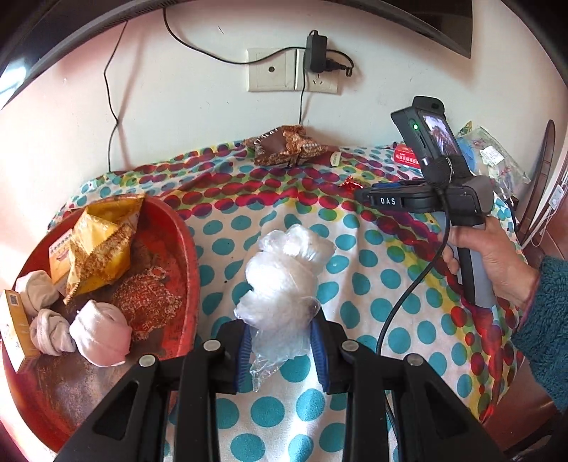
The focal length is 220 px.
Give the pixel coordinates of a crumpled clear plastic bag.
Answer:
(284, 280)

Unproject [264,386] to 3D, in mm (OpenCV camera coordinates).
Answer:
(-12, 103, 133)

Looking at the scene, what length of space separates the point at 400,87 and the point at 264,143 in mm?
347

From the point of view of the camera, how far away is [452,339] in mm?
147

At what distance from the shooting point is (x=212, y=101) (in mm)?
311

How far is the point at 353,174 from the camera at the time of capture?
1.094 ft

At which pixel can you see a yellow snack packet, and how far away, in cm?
(95, 256), 14.8 cm

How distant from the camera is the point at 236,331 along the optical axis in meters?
0.089

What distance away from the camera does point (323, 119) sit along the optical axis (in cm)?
37.8

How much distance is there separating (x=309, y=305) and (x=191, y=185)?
10.38 inches

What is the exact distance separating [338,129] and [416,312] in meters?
0.380

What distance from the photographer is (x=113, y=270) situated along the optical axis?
0.167m

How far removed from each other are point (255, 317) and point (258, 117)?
1.220 ft

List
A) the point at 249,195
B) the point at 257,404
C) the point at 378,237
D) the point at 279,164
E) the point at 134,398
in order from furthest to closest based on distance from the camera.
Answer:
the point at 279,164 > the point at 249,195 > the point at 378,237 > the point at 257,404 > the point at 134,398

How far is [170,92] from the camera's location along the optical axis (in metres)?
0.276

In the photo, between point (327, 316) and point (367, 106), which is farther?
point (367, 106)

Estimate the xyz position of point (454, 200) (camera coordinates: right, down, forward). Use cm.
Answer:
(14.2, -3.5, 13.3)

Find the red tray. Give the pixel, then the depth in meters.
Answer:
(177, 320), 0.164 meters

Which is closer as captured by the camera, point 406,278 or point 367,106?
point 406,278

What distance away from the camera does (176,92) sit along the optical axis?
278 millimetres
